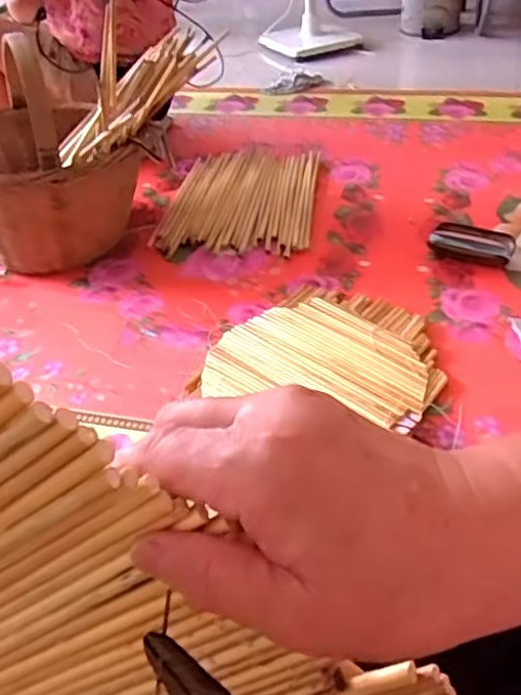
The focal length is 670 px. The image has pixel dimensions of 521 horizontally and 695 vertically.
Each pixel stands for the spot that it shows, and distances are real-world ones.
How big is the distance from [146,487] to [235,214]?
4.184 ft

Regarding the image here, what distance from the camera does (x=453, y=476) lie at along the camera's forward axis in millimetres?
211

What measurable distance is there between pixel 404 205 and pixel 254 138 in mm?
575

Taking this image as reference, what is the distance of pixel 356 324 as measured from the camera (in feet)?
3.71

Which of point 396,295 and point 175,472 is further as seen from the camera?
point 396,295

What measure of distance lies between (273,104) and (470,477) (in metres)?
1.88

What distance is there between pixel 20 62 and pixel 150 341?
54.4 centimetres

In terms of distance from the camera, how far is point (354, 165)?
1.63 metres

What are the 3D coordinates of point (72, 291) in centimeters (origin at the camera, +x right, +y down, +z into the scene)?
(-36.7, -11.0, 129.4)

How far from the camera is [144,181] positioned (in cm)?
160.1

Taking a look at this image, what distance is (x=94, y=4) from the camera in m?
1.44

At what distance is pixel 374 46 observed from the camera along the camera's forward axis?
2282mm

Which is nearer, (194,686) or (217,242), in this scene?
(194,686)

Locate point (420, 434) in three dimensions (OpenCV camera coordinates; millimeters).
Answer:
(224, 120, 956)

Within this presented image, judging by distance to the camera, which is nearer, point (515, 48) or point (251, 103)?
point (251, 103)

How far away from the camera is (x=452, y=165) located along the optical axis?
5.175 feet

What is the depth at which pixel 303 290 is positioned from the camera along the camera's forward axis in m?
1.25

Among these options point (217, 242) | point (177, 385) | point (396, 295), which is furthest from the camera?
point (217, 242)

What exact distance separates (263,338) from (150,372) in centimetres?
19.5

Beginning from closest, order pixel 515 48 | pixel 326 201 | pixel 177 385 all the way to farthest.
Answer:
pixel 177 385, pixel 326 201, pixel 515 48

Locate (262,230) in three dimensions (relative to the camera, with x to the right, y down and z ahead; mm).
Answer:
(4, -246, 1390)

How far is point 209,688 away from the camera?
20.7 cm

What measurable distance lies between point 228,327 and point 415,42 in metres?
1.59
